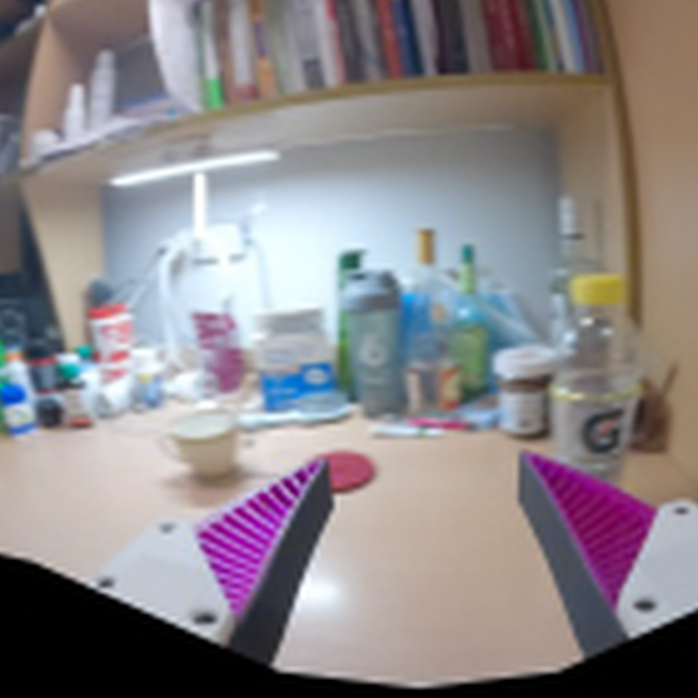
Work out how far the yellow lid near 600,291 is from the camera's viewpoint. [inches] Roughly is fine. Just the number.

11

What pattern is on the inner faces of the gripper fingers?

purple ridges or stripes

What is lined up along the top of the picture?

a row of books

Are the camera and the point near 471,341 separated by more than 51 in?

no

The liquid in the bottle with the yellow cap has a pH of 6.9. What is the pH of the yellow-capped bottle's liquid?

The liquid's pH is 6.9.

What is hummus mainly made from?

chickpeas

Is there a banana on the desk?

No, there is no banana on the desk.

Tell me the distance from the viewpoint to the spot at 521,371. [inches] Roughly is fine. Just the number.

21

